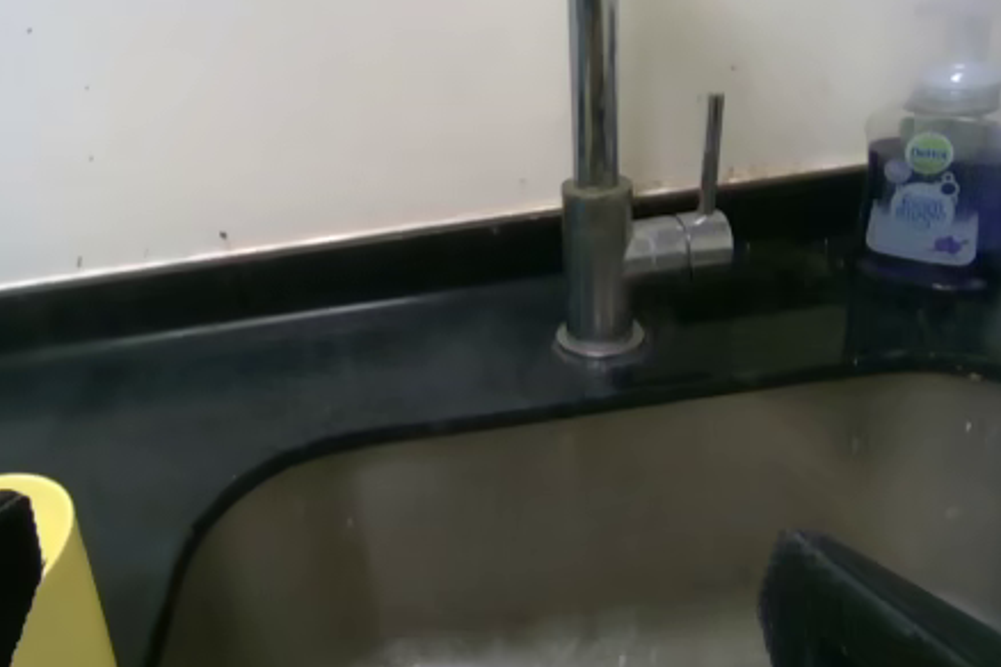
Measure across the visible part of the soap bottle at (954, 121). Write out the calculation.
True span ≈ 15.8 cm
Edges: (915, 284), (982, 11)
Span in the image = √((982 - 915)² + (284 - 11)²) = 281 px
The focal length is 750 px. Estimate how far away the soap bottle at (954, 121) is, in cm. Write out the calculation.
Depth = focal length × true span / span in the image = 750 × 15.8 / 281 = 42.2 cm
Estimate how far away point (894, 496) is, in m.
0.399
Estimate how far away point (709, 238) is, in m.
0.405
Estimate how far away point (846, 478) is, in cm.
40.6
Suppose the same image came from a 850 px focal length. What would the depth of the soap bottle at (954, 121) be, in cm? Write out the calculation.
Depth = focal length × true span / span in the image = 850 × 15.8 / 281 = 47.8 cm
